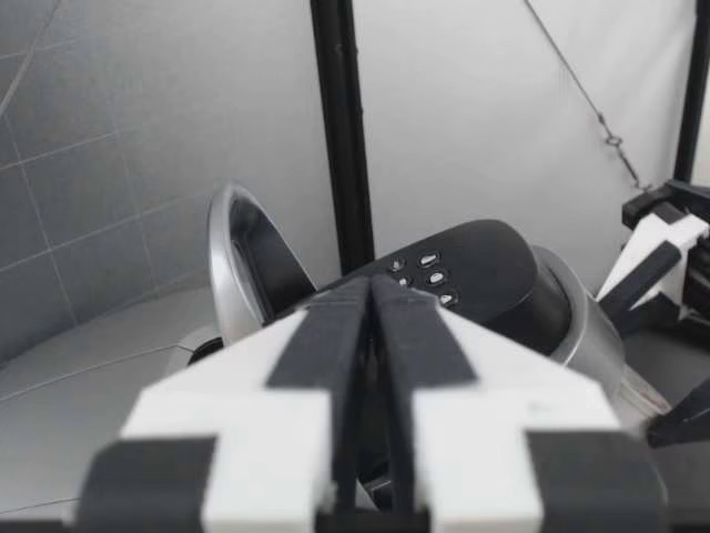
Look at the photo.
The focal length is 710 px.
**Question:** distance from camera to the spot at pixel column 171, row 97 in inches?
**Answer:** 15.5 in.

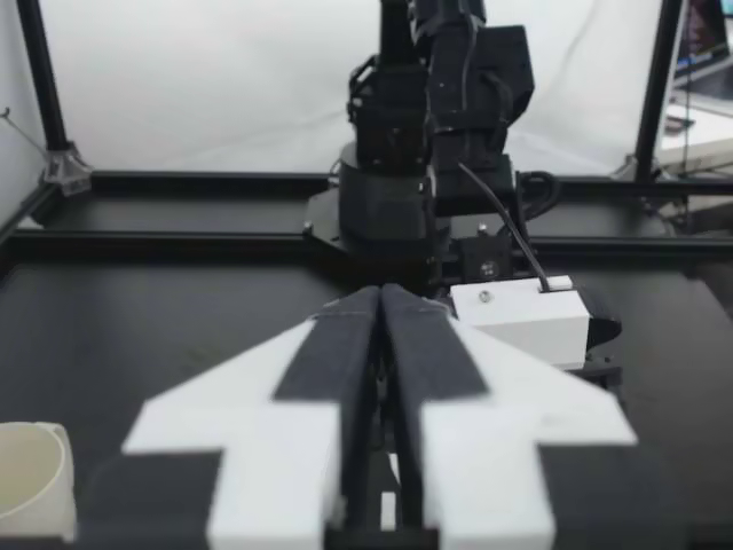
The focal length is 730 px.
**Question:** distance from camera to the spot at pixel column 536, row 112 in inches?
**Answer:** 36.6 in.

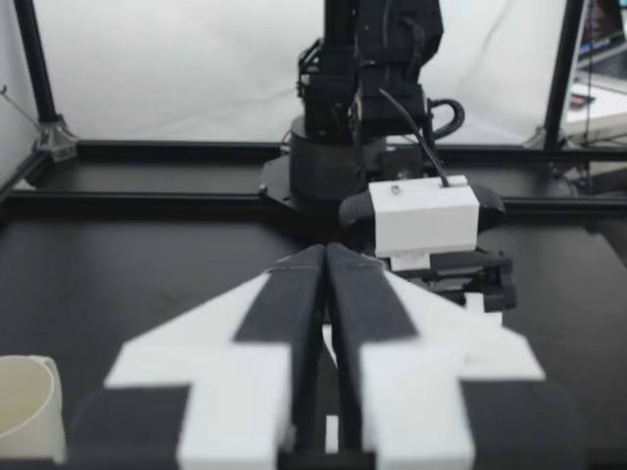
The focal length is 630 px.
**Question:** distance from camera to the spot at pixel column 289, row 38 in inches?
**Answer:** 35.2 in.

